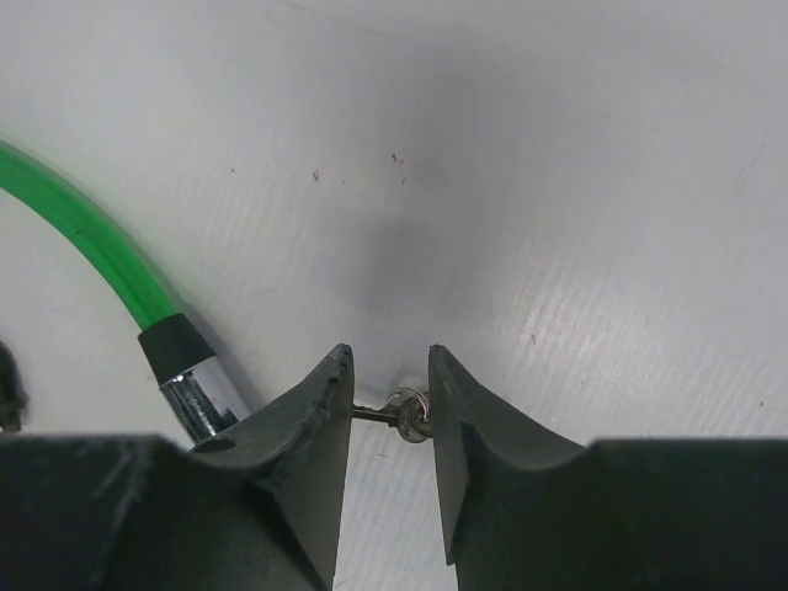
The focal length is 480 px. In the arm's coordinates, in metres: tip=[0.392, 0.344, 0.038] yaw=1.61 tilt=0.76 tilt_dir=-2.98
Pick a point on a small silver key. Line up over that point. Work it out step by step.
Small silver key: at (404, 416)
Where the gripper would land: (397, 343)
Error right in the picture ~ 0.003 m
Error up in the picture ~ -0.025 m
Picture right, in the arm's axes = (cos(yaw), sin(yaw)) = (cos(1.61), sin(1.61)) = (-0.039, 0.999)
Picture up, in the arm's axes = (-sin(yaw), cos(yaw)) = (-0.999, -0.039)
Move = error right * picture right + error up * picture up = 0.003 * (-0.039, 0.999) + (-0.025) * (-0.999, -0.039) = (0.025, 0.004) m
Target = tip + move = (0.392, 0.344) + (0.025, 0.004) = (0.417, 0.348) m
Length of the move = sqrt(0.025**2 + 0.004**2) = 0.025 m
Lined up already (within 0.02 m)? 0.025 >= 0.02, so no
